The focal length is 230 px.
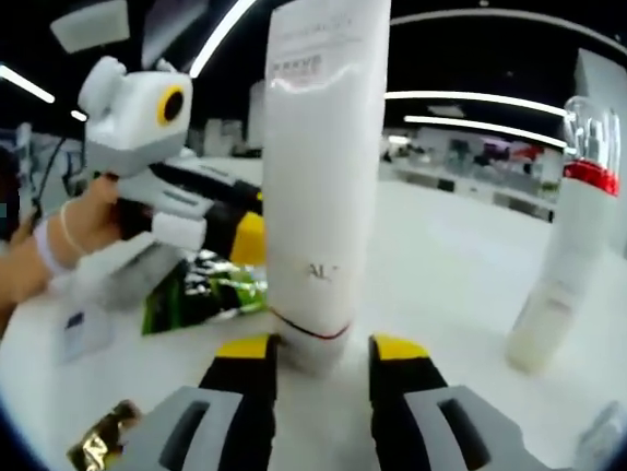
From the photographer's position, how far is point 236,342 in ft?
0.309

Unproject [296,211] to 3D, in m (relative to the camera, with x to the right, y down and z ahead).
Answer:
(-0.006, -0.008, 0.081)

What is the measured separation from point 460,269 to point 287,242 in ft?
0.705

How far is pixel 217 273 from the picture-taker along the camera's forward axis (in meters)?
0.193

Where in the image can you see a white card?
(82, 329)

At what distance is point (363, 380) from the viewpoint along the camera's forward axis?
102 mm

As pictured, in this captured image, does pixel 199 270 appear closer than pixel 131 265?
No

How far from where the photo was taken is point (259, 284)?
182 millimetres

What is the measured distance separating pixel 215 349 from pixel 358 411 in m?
0.087

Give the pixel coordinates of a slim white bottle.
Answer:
(572, 247)

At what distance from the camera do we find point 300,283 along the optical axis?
88 millimetres

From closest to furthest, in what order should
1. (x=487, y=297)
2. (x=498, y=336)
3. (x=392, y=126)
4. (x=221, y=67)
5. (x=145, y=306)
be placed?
(x=498, y=336) → (x=145, y=306) → (x=487, y=297) → (x=221, y=67) → (x=392, y=126)

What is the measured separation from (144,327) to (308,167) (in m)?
0.153

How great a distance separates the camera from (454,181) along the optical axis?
1.954 meters

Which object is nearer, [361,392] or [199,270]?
[361,392]

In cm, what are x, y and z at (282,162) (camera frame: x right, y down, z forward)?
(-1.1, -2.6, 8.0)

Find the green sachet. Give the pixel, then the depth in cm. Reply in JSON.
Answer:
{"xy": [196, 291], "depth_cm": 16.6}

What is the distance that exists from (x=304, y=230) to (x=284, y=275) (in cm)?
2.3

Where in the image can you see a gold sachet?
[98, 449]

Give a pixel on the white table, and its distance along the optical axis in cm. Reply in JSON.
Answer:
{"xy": [447, 291], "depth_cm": 17.7}

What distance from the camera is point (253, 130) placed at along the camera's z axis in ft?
14.305

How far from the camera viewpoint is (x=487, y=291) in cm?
17.1

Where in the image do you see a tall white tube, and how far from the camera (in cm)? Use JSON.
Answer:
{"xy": [321, 160], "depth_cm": 7.3}
